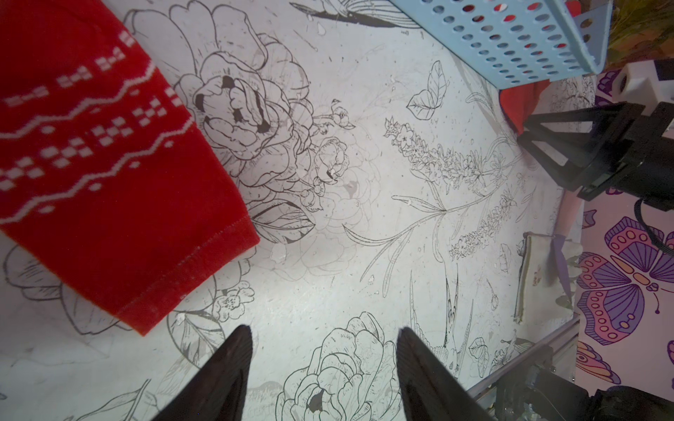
As for pixel (446, 232) and pixel (312, 58), the farther away is pixel (446, 232).
The Euclidean distance from pixel (318, 313) to pixel (478, 295) measures 235 millimetres.
The 3D distance between pixel (345, 403) and pixel (446, 232) comes to 179 millimetres.
Depth-wise, pixel (416, 314) exceeds pixel (318, 313) by 61 millimetres.
The camera's distance to pixel (478, 295) comes out to 296 millimetres.
